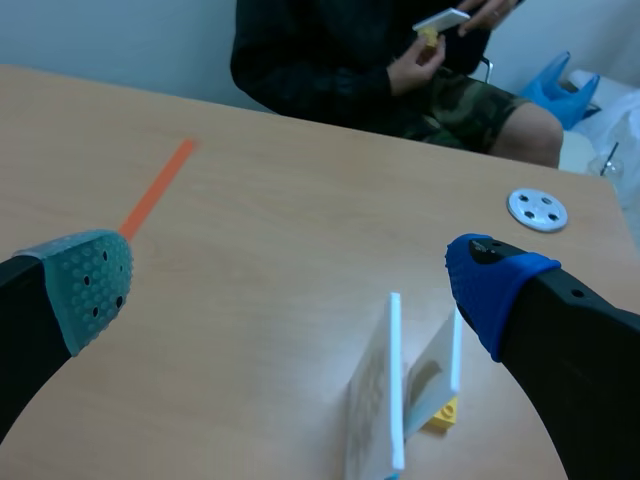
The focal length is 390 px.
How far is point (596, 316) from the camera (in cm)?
6.6
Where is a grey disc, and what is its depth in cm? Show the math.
Position in the image: (537, 209)
Endpoints: (507, 200), (567, 220)
Size in the image = sqrt((567 - 507)^2 + (220 - 200)^2) = 63 px
Real size ≈ 8.0 cm
Depth = focal length * real size / size in the image = 390 * 8.0 / 63 = 49.5 cm
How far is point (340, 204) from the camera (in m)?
0.50
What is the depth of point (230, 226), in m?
0.46
